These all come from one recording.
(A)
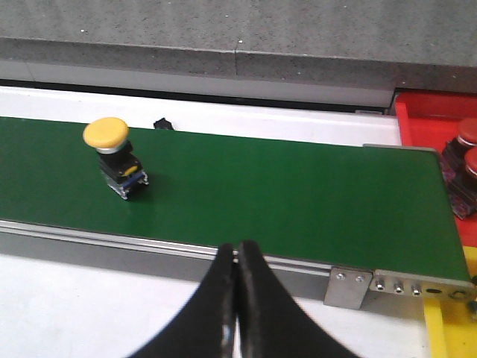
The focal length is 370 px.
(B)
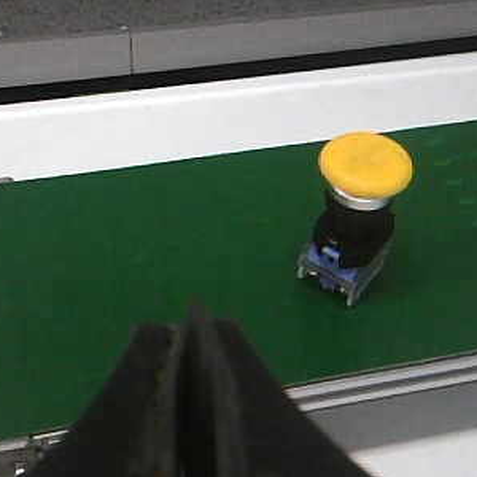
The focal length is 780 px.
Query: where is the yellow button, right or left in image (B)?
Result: Right.
